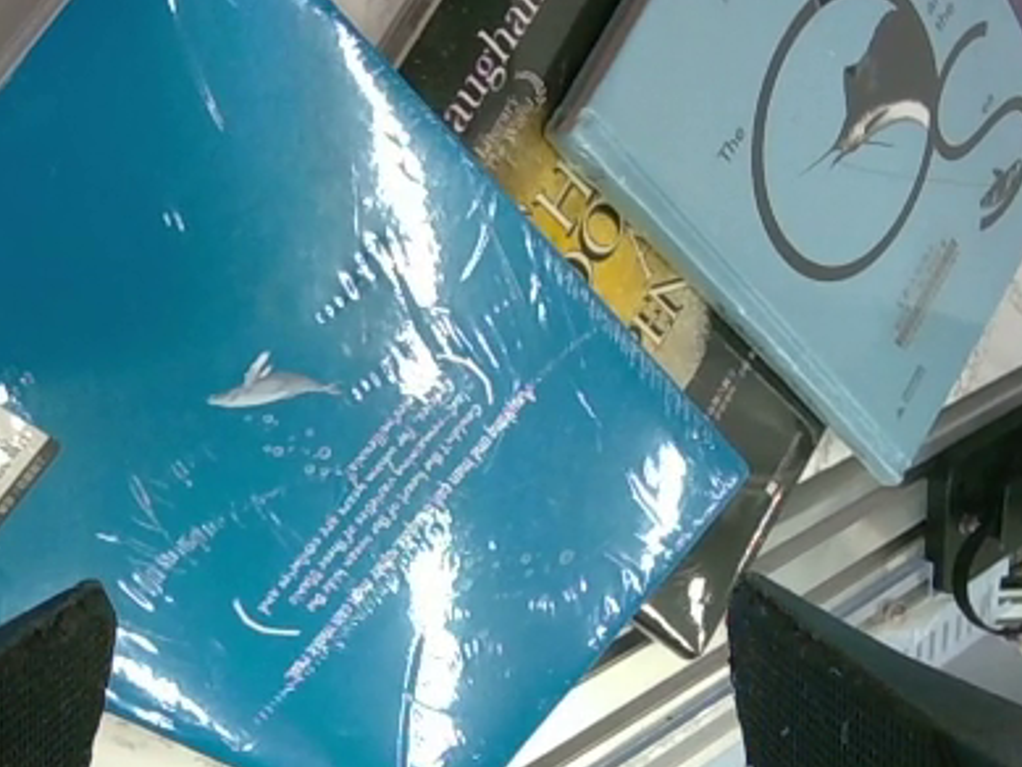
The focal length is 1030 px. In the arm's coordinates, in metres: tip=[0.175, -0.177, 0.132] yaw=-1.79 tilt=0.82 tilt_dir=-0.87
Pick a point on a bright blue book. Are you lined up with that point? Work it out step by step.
Bright blue book: pixel (203, 337)
Where the gripper would land if it went straight down: (190, 472)
Gap right in the picture: about 0.003 m
Gap up in the picture: about 0.029 m
Picture right, in the arm's axes = (cos(yaw), sin(yaw)) = (cos(-1.79), sin(-1.79)) = (-0.217, -0.976)
Picture up, in the arm's axes = (-sin(yaw), cos(yaw)) = (0.976, -0.217)
Move = gap right * picture right + gap up * picture up = 0.003 * (-0.217, -0.976) + 0.029 * (0.976, -0.217) = (0.028, -0.009) m
New position = tip + move = (0.175, -0.177) + (0.028, -0.009) = (0.203, -0.186) m
Distance to move = sqrt(0.028^2 + (-0.009)^2) = 0.029 m
Lined up (within 0.02 m)? 0.029 >= 0.02, so no
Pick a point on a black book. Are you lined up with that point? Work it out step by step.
Black book: pixel (495, 35)
Where the gripper would land if it went straight down: (190, 472)
Gap right in the picture: about 0.091 m
Gap up in the picture: about 0.096 m
Picture right, in the arm's axes = (cos(yaw), sin(yaw)) = (cos(-1.79), sin(-1.79)) = (-0.217, -0.976)
Picture up, in the arm's axes = (-sin(yaw), cos(yaw)) = (0.976, -0.217)
Move = gap right * picture right + gap up * picture up = 0.091 * (-0.217, -0.976) + 0.096 * (0.976, -0.217) = (0.074, -0.110) m
New position = tip + move = (0.175, -0.177) + (0.074, -0.110) = (0.249, -0.287) m
Distance to move = sqrt(0.074^2 + (-0.110)^2) = 0.133 m
Lined up (within 0.02 m)? 0.133 >= 0.02, so no
